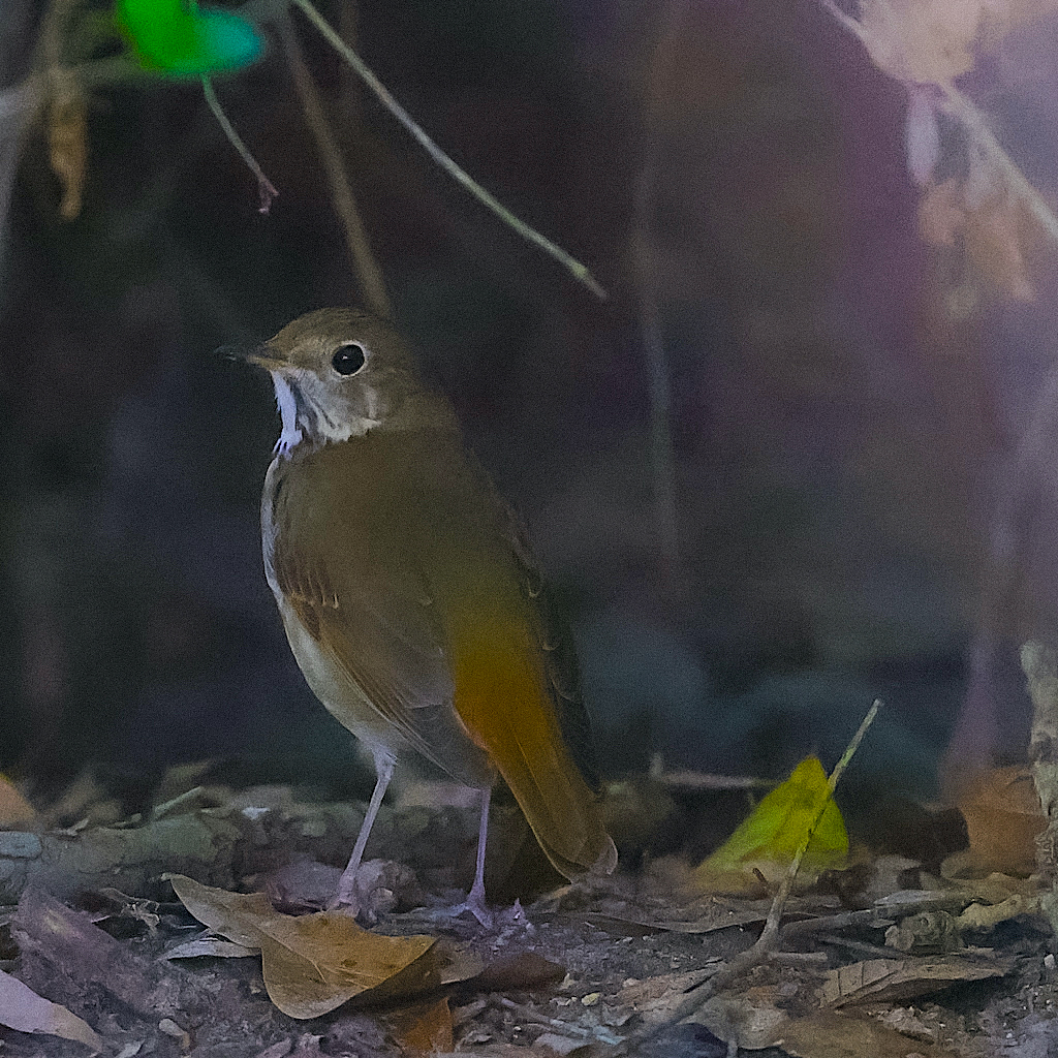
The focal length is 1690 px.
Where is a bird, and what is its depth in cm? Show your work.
Position in the image: (416, 591)
Opposite edges: (299, 320), (565, 875)
Apparent span = √((565 - 299)² + (875 - 320)²) = 615 px
True span ≈ 14.7 cm
Distance = focal length · true span / apparent span = 1690 · 14.7 / 615 = 40.4 cm
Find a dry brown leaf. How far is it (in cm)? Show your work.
Position in the image: (313, 952)
Opposite edges: (176, 892), (436, 985)
Apparent span = √((436 - 176)² + (985 - 892)²) = 276 px
True span ≈ 6.3 cm
Distance = focal length · true span / apparent span = 1690 · 6.3 / 276 = 38.6 cm
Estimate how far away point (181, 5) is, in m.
0.402
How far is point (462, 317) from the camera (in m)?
0.404
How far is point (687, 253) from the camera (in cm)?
40.1
